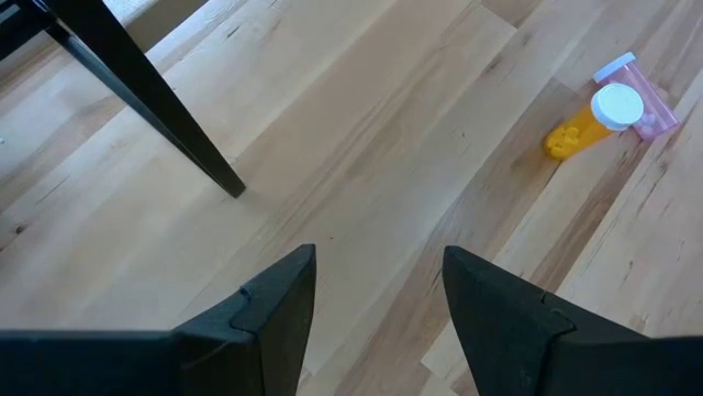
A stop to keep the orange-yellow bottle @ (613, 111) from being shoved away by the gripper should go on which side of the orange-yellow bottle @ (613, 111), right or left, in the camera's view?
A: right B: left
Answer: A
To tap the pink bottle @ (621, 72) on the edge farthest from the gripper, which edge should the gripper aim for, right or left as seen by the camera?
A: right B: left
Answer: A
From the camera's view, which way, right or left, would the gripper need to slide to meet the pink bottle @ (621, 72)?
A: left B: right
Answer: B
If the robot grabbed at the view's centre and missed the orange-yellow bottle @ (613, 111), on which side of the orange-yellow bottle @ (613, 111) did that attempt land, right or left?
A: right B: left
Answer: B
